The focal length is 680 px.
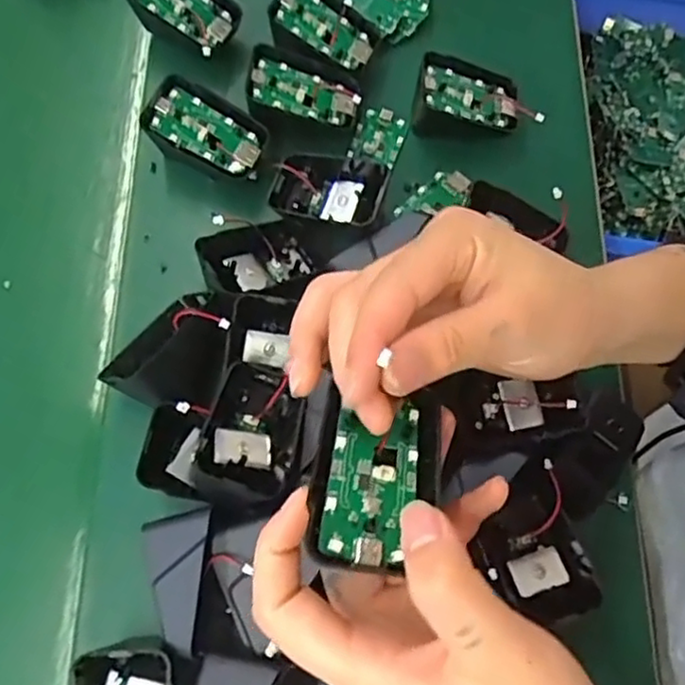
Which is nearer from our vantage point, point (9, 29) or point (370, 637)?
point (370, 637)

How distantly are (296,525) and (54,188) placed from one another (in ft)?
1.814

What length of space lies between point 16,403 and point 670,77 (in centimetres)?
84.5

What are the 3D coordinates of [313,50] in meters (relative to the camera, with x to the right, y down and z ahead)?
(-0.019, -0.187, 0.432)

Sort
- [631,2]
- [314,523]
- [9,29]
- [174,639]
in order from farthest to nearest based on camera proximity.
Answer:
[631,2] → [9,29] → [174,639] → [314,523]

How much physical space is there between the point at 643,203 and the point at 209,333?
1.911 ft

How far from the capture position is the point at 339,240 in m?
0.410

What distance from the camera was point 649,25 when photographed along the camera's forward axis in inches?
33.96

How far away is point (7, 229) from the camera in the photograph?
67.7 cm

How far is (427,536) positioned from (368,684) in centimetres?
5.2

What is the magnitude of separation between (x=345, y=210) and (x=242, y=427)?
0.142m

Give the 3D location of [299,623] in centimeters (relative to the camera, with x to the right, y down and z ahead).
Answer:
(-1.4, 9.2, 22.4)

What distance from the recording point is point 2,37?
0.585 metres

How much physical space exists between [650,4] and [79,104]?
0.702 m

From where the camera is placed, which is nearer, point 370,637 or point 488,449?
point 370,637

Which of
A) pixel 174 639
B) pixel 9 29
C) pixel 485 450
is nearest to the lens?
pixel 174 639

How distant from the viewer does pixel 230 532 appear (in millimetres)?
331

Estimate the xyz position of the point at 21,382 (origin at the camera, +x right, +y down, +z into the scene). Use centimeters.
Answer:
(-32.7, 4.0, 70.9)

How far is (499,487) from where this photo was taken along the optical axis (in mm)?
249

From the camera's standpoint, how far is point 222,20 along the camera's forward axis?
1.453ft

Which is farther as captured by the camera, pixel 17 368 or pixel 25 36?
pixel 17 368

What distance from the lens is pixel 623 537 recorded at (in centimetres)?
39.2

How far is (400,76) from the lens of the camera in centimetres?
45.7
